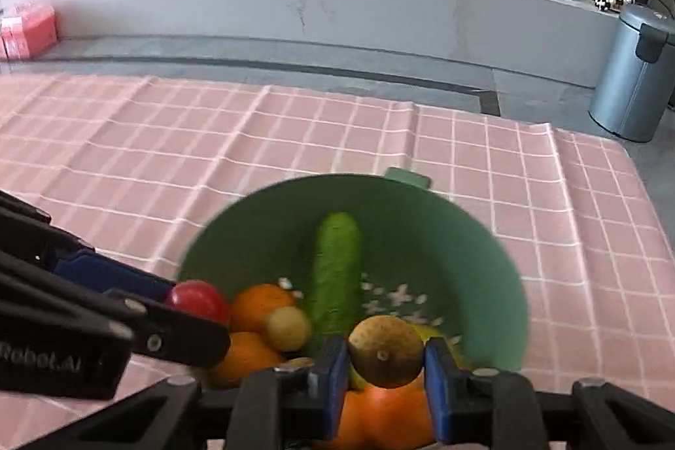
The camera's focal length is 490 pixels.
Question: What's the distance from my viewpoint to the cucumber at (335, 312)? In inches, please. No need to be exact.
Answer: 11 inches

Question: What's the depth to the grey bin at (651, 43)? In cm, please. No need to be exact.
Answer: 116 centimeters

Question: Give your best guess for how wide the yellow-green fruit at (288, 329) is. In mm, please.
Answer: 25 millimeters

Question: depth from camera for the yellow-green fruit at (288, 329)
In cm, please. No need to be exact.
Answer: 25 centimeters

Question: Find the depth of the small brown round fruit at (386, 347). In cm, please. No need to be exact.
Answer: 13 centimeters

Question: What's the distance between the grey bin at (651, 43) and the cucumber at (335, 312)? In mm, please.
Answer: 1308 millimeters

